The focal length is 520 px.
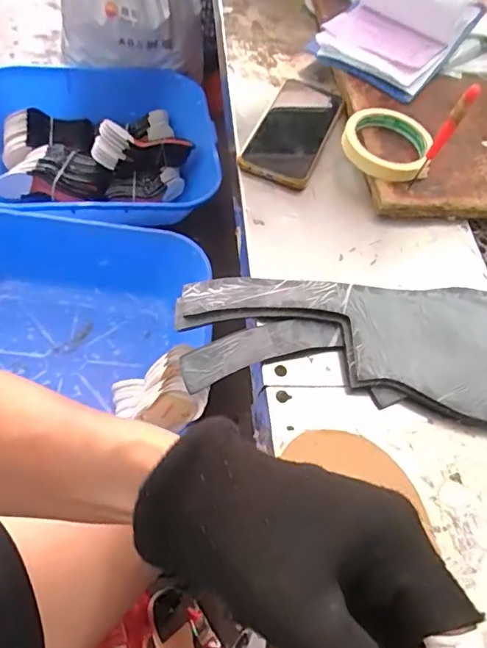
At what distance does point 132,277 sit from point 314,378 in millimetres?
880

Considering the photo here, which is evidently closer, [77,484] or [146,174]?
[77,484]

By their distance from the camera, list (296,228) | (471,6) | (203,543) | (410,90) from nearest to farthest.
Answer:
(203,543) < (296,228) < (410,90) < (471,6)

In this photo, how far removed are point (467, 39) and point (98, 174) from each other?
0.97 metres

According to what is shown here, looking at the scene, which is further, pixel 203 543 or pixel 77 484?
pixel 77 484

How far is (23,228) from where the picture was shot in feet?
3.75

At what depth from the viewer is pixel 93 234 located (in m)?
1.18

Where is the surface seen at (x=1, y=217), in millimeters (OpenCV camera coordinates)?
(-529, -234, 1131)

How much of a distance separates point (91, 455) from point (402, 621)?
0.431 ft

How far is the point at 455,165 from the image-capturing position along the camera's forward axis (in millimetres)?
551

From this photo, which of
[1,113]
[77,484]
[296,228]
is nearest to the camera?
[77,484]

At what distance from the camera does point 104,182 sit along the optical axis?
1.37 metres

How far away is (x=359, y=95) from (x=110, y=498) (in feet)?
1.77

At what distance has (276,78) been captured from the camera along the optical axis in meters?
0.63

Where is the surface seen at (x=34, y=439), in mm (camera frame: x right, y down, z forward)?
(-91, 51, 226)

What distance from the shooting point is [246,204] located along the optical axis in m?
0.50

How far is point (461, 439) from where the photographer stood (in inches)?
15.95

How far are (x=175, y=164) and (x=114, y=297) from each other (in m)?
0.41

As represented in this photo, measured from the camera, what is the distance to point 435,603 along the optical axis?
0.17 m

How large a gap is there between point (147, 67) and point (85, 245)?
0.59m

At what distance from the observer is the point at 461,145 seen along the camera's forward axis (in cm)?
57.7

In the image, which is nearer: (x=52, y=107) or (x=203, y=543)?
(x=203, y=543)

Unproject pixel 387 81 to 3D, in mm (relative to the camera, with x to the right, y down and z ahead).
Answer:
(162, -273, 582)
